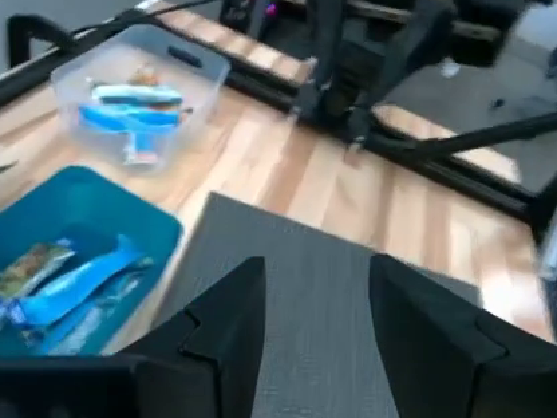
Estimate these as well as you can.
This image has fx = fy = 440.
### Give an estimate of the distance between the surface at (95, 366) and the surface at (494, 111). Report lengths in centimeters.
Around 339.3 centimeters, point to point.

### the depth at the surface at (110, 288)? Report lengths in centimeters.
The surface at (110, 288) sits about 37.8 centimeters away.

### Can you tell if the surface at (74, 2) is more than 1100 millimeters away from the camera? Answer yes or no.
Yes

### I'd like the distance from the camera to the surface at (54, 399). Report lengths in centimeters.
Depth: 3.6 centimeters.

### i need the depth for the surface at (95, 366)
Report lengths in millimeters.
Estimated at 35 millimeters.

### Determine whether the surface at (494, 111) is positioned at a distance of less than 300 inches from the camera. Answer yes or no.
Yes

